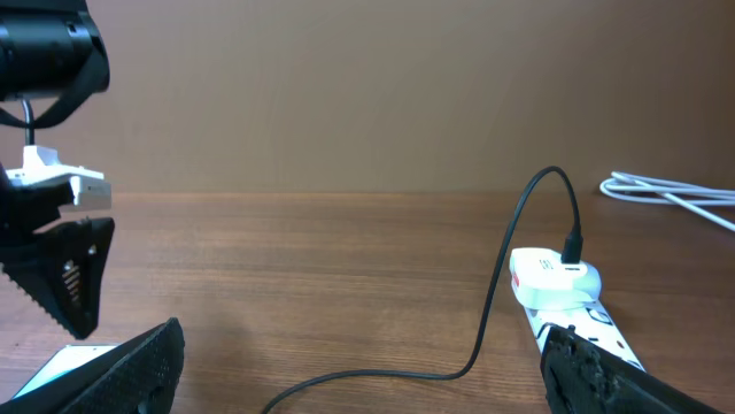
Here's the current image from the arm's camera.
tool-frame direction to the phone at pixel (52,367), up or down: down
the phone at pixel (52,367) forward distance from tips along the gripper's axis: 16.2 cm
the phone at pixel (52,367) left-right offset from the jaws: left: 27.4 cm
